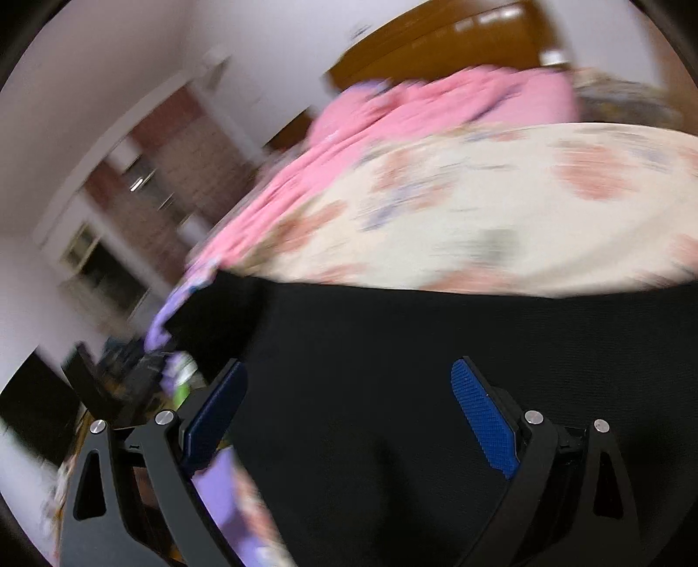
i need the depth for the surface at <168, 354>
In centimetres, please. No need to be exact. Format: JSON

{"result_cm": 26}

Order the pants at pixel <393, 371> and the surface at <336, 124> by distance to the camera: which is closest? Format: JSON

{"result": "pants at pixel <393, 371>"}

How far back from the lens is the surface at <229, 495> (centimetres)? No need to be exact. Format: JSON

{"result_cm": 30}

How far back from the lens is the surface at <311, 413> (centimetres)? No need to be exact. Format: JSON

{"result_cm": 20}

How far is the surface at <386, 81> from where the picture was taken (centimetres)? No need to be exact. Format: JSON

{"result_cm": 144}

